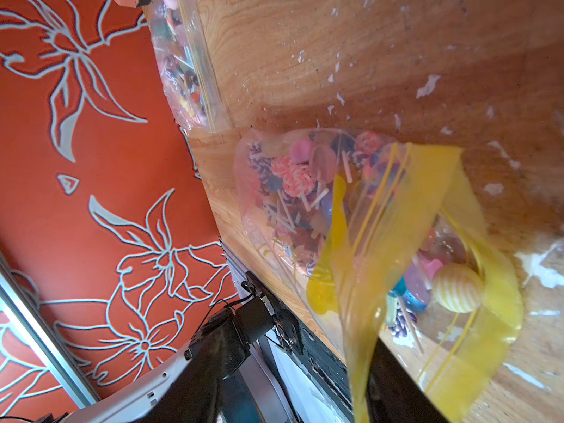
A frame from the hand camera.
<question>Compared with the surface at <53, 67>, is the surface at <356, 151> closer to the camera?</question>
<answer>Yes.</answer>
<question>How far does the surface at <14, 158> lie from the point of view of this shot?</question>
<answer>0.492 m from the camera.</answer>
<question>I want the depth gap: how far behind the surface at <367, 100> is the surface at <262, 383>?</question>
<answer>0.609 m behind.</answer>
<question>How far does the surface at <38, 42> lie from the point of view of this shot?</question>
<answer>The depth is 0.477 m.</answer>
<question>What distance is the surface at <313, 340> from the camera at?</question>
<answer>Maybe 0.346 m.</answer>
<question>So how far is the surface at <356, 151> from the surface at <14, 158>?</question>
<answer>It comes to 0.676 m.</answer>
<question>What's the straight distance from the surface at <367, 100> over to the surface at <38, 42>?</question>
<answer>roughly 0.675 m</answer>
